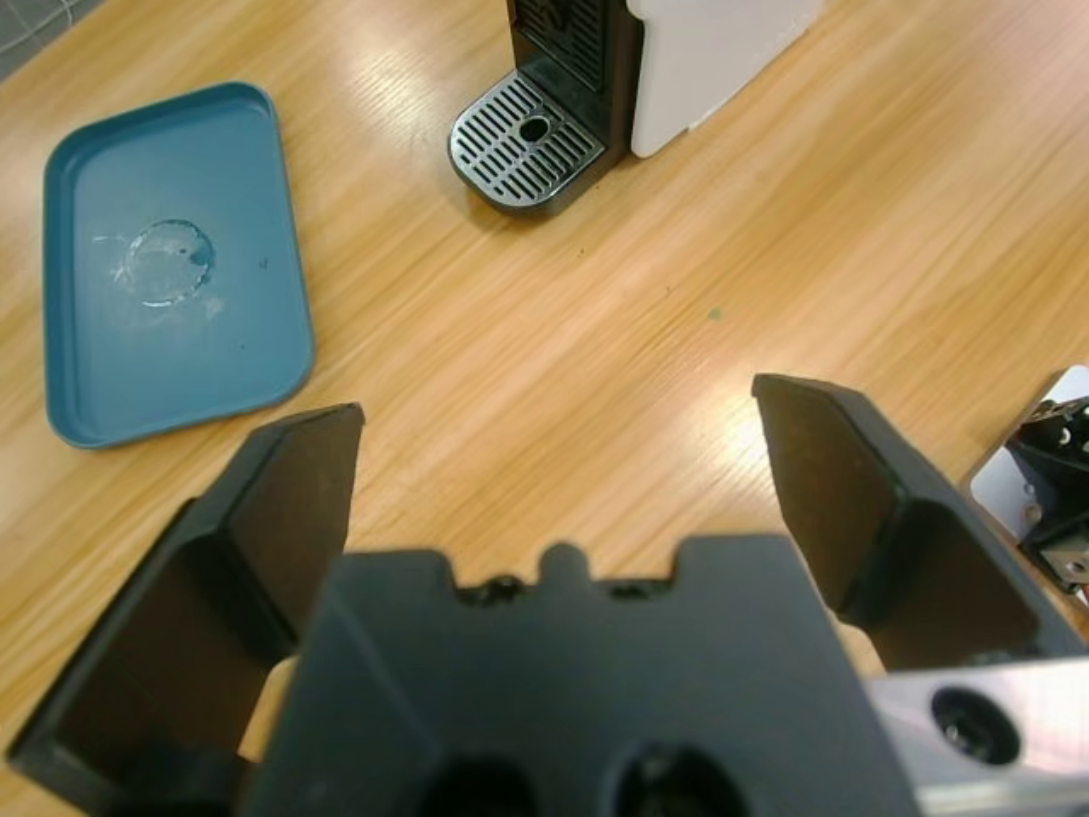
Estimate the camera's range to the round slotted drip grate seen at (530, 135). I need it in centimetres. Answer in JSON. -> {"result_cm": 31.2}
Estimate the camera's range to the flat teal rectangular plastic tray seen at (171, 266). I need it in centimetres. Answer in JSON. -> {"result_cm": 33.1}
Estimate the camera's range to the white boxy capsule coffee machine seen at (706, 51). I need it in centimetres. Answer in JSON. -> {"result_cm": 28.0}
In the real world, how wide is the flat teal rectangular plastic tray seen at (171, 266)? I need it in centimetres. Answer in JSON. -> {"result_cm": 17.0}
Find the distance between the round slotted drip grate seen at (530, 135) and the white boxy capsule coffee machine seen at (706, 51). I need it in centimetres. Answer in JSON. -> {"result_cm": 10.9}
